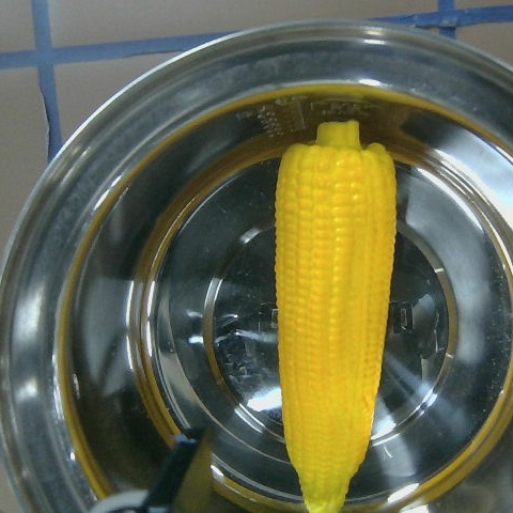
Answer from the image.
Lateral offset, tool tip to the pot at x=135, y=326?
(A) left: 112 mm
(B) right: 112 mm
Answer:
A
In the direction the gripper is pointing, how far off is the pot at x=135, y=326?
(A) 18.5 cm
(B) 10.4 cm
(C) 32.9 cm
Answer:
B
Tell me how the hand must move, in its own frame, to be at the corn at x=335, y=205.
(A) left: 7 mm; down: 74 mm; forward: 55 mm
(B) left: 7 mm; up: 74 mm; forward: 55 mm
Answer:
B
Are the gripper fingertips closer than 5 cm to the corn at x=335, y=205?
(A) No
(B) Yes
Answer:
A
